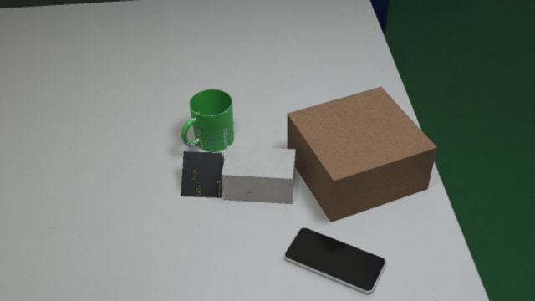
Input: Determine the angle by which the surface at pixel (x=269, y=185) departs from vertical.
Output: 0°
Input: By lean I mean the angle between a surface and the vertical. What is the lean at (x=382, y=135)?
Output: 90°
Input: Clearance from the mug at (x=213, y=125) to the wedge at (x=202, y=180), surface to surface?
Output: 0.029 m
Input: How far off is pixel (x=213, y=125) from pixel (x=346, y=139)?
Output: 0.233 m
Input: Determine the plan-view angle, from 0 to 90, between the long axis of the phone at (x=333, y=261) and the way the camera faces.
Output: 61°
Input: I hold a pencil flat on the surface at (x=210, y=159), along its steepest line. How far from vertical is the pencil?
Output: 53°
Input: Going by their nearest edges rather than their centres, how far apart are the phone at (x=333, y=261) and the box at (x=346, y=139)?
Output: 0.031 m
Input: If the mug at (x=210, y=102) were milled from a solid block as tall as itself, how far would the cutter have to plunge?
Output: 0.077 m
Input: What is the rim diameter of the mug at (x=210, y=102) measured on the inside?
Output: 0.072 m
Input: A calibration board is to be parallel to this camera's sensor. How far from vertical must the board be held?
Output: 43°
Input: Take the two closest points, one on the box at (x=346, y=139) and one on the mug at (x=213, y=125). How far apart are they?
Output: 0.101 m
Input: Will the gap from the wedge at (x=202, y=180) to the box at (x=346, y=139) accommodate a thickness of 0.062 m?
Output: Yes
